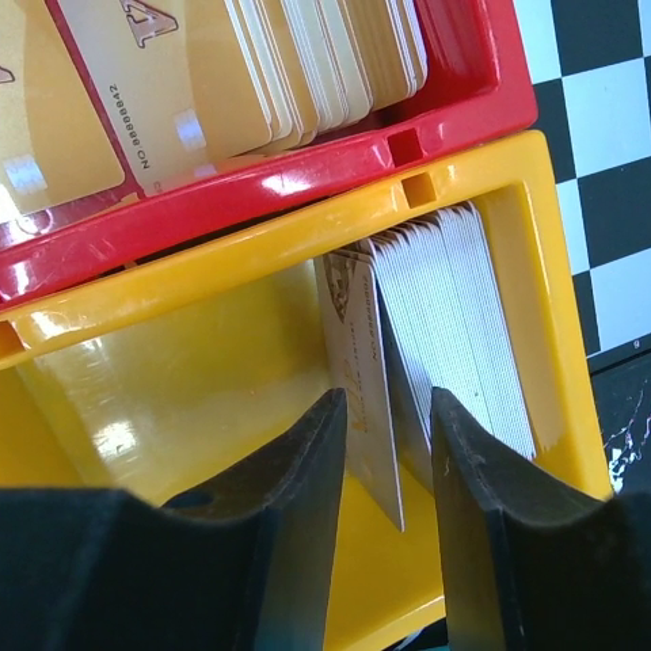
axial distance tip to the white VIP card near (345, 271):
33 millimetres
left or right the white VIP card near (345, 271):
Left
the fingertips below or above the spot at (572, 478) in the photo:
Above
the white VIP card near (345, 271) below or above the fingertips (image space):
Above
